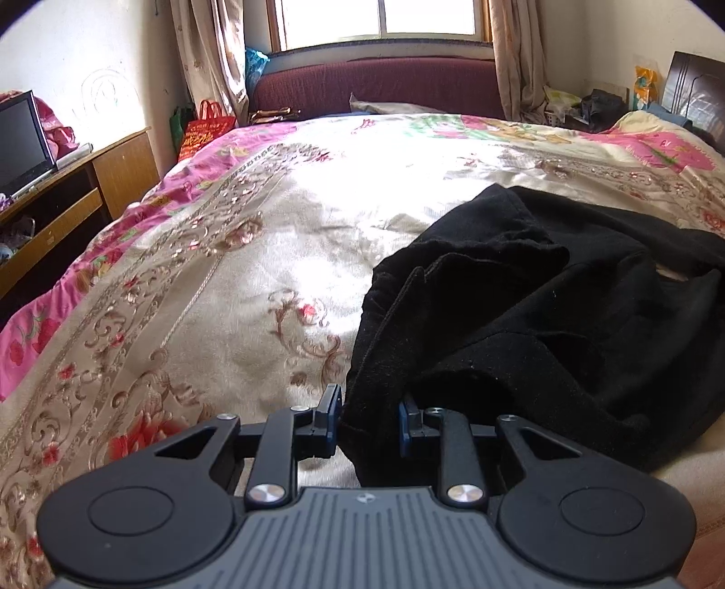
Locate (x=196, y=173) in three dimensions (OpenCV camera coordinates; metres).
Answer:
(-0.407, -0.344, 0.691)

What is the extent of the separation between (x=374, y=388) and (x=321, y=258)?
23.0 cm

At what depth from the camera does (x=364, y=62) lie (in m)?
1.639

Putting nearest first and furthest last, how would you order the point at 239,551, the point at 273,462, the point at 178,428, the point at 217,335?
the point at 239,551, the point at 273,462, the point at 178,428, the point at 217,335

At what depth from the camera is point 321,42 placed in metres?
1.707

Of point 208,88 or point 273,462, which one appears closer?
point 273,462

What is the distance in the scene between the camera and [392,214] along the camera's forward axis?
393mm

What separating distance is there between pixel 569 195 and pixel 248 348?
537mm

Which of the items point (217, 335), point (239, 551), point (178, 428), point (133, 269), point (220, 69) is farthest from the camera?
point (220, 69)

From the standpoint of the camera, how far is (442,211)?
40.2cm

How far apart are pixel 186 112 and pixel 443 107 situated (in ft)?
5.518

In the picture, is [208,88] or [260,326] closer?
[260,326]

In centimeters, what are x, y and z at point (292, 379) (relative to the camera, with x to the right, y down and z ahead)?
(-5.0, 4.4, 22.8)

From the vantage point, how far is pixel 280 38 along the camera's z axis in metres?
1.611

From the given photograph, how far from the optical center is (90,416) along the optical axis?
8.54 inches

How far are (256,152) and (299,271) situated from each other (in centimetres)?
62.4

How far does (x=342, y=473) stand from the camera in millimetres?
172

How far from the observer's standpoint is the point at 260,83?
1.709m

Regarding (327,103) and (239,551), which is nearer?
(239,551)

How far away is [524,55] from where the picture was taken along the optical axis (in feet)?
4.815

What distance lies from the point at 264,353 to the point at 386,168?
416 millimetres

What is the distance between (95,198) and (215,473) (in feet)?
4.063

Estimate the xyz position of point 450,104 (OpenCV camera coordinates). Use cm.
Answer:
(52.2, -129.0, 172.9)
